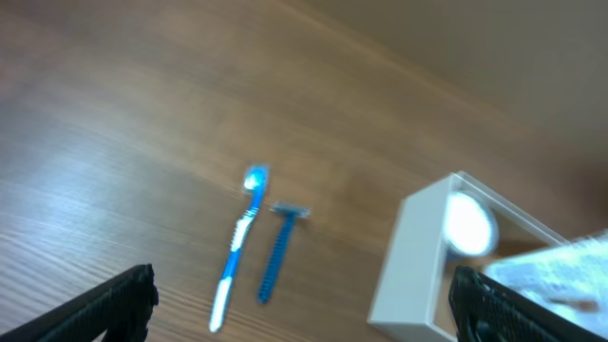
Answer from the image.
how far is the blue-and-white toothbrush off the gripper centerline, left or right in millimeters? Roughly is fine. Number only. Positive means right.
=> -60
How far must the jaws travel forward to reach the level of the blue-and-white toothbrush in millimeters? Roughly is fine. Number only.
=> 276
